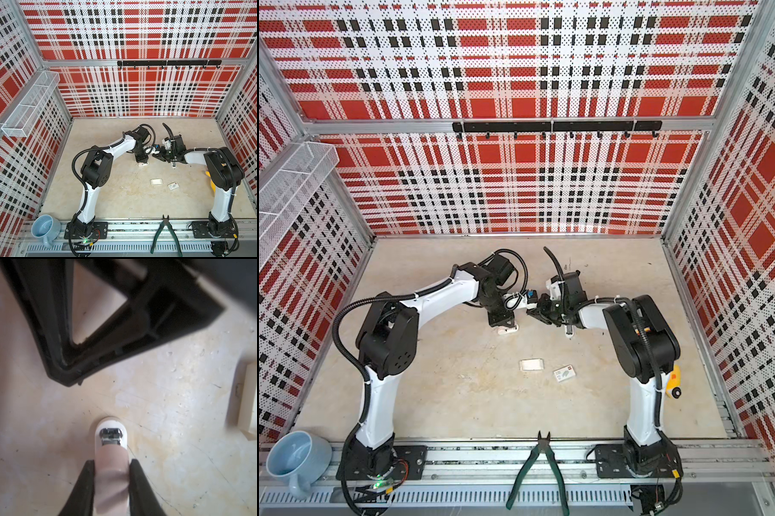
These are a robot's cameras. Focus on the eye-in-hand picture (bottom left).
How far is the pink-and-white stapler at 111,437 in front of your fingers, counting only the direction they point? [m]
about 0.018 m
